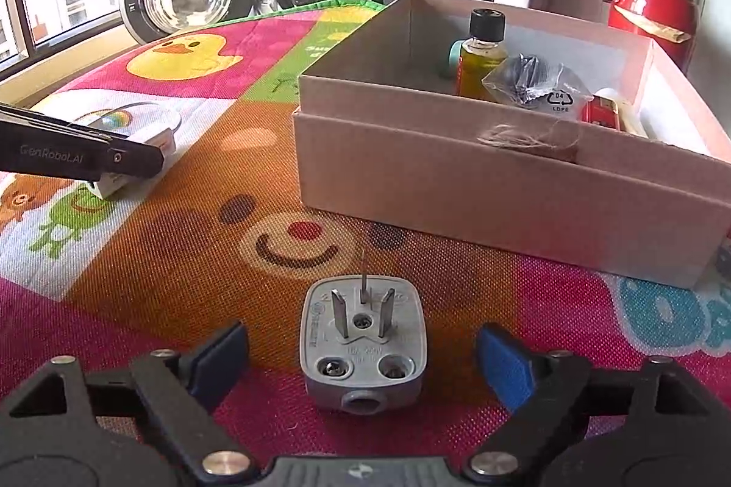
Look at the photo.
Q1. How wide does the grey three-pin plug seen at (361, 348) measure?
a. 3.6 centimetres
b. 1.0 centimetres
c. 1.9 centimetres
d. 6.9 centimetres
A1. a

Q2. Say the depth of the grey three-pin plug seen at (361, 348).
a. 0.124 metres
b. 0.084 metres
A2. a

